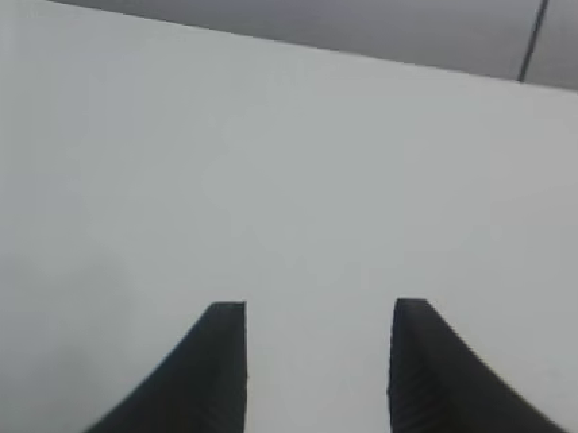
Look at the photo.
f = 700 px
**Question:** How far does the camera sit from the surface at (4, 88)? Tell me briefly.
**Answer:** About 42.1 centimetres from the camera.

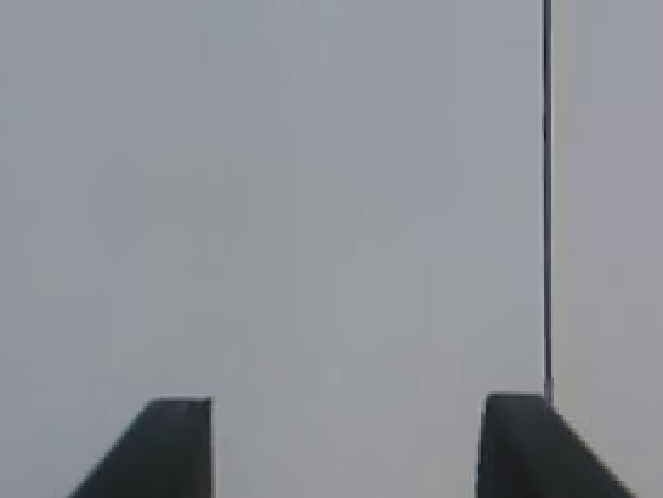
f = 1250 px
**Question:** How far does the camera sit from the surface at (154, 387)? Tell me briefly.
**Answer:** About 68.2 centimetres from the camera.

